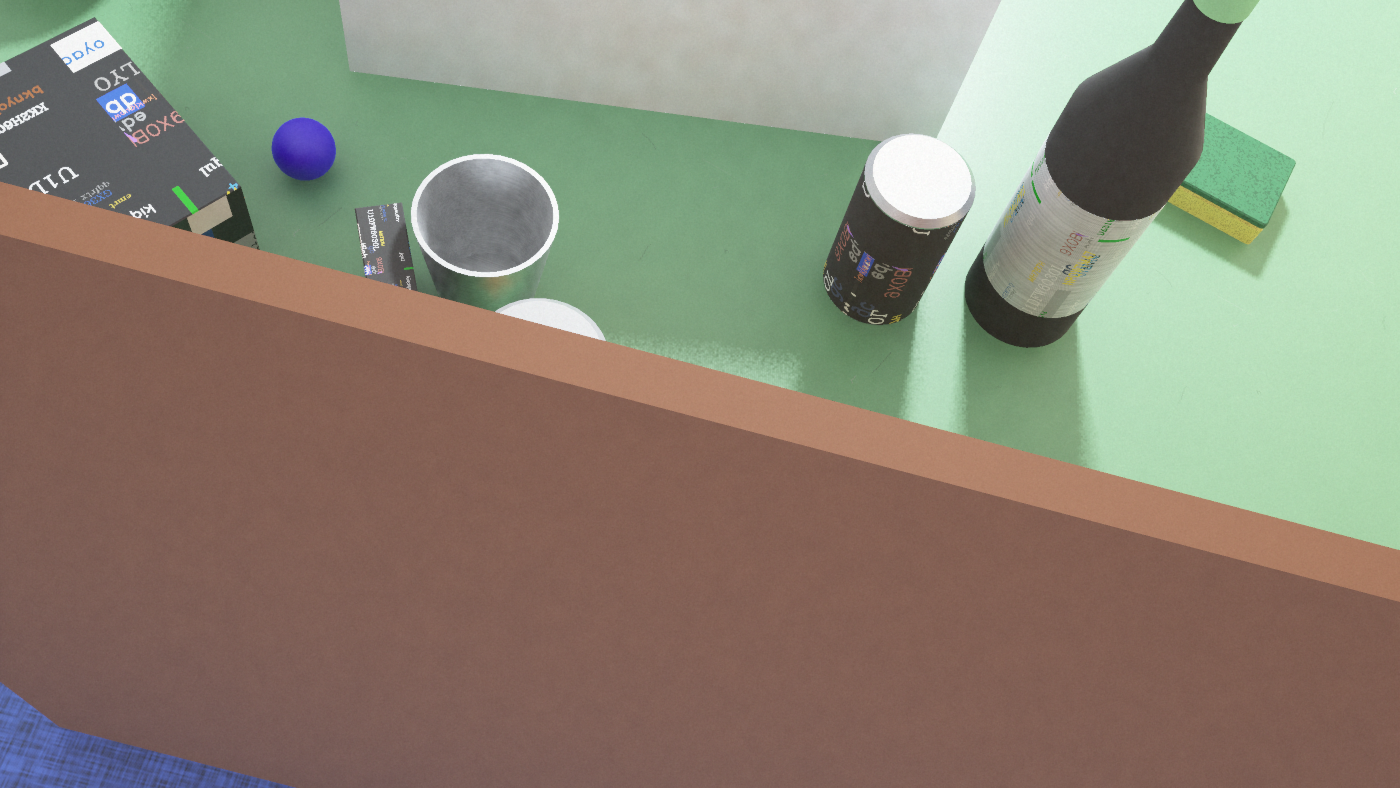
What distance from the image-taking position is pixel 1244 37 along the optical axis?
1.03m

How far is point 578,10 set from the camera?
84.7 centimetres

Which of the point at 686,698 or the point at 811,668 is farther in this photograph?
the point at 686,698

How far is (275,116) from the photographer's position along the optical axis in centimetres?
88.9

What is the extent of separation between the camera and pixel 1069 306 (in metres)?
0.84

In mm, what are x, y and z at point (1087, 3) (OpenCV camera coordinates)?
(292, -295, 1028)

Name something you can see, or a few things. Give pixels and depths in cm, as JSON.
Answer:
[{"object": "can", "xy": [897, 228], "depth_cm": 77.8}]

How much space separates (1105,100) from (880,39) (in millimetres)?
186

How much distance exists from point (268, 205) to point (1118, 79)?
20.24 inches

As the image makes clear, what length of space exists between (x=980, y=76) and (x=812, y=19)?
0.19 m

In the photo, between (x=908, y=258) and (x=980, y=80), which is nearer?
(x=908, y=258)

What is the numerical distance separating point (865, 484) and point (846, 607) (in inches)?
5.18

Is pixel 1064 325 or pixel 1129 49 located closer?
pixel 1064 325

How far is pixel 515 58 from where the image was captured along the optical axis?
0.89m

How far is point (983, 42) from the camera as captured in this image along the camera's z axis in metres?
1.00

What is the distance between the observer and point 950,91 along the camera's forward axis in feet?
2.93

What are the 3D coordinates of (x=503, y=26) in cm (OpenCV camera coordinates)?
(-12.5, -23.3, 86.4)

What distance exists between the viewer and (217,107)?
0.89m
